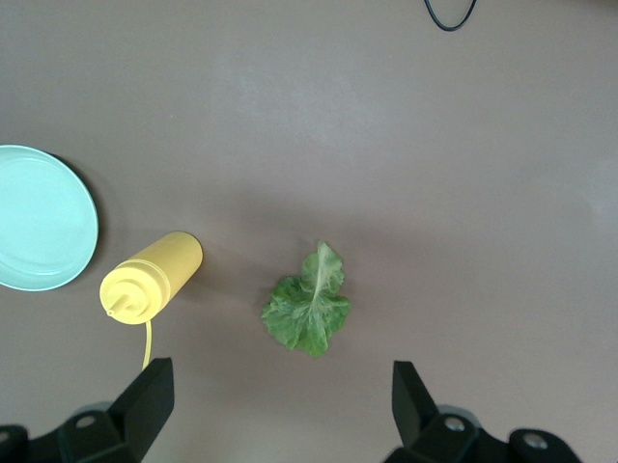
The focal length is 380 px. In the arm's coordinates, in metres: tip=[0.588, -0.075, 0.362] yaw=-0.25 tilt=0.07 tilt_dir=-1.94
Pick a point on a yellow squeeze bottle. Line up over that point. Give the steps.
Yellow squeeze bottle: pixel (140, 286)
Spot straight below the gripper: (302, 228)
Gap right in the image ≈ -0.157 m
Gap up in the image ≈ -0.028 m
Image right, in the arm's axes = (cos(yaw), sin(yaw)) = (cos(-0.25), sin(-0.25)) = (0.969, -0.247)
Image up, in the arm's axes = (-sin(yaw), cos(yaw)) = (0.247, 0.969)
Move = gap right × image right + gap up × image up = -0.157 × (0.969, -0.247) + (-0.028) × (0.247, 0.969) = (-0.159, 0.012) m
Target = tip + move = (0.588, -0.075) + (-0.159, 0.012) = (0.429, -0.063) m
Length of the move = √((-0.159)² + 0.012²) = 0.159 m
Already lined up (within 0.02 m)? 0.159 ≥ 0.02, so no
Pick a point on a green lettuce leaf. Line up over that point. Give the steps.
Green lettuce leaf: pixel (305, 311)
Spot straight below the gripper: (302, 228)
Gap right in the image ≈ 0.002 m
Gap up in the image ≈ -0.115 m
Image right, in the arm's axes = (cos(yaw), sin(yaw)) = (cos(-0.25), sin(-0.25)) = (0.969, -0.247)
Image up, in the arm's axes = (-sin(yaw), cos(yaw)) = (0.247, 0.969)
Move = gap right × image right + gap up × image up = 0.002 × (0.969, -0.247) + (-0.115) × (0.247, 0.969) = (-0.026, -0.112) m
Target = tip + move = (0.588, -0.075) + (-0.026, -0.112) = (0.562, -0.187) m
Length of the move = √((-0.026)² + (-0.112)²) = 0.115 m
Already lined up (within 0.02 m)? 0.115 ≥ 0.02, so no
